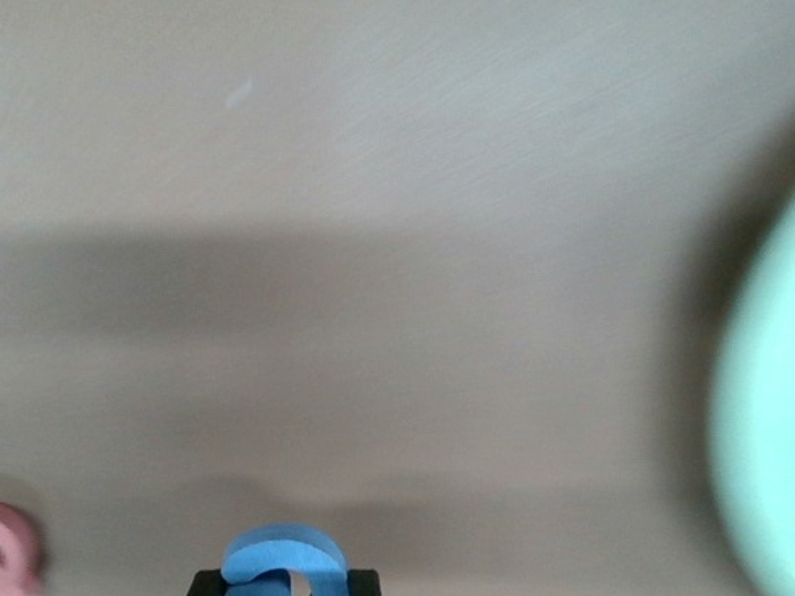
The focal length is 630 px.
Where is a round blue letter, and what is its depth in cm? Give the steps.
Pixel: (280, 585)
Opposite edges: (227, 590), (348, 582)
Apparent size = sqrt((348 - 227)^2 + (590 - 582)^2) = 121 px
True size ≈ 3.0 cm
Distance from the camera = focal length * true size / apparent size = 630 * 3.0 / 121 = 15.6 cm
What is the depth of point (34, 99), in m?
0.168
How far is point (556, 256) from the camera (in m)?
0.173
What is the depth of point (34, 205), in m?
0.176
